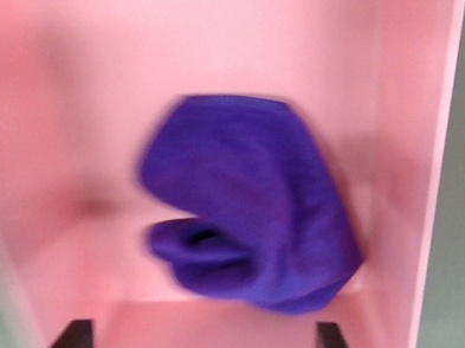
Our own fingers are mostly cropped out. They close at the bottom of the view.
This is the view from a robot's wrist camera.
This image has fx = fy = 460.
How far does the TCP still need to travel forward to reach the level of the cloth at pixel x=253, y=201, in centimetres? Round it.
14 centimetres

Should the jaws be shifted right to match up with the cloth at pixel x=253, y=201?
yes

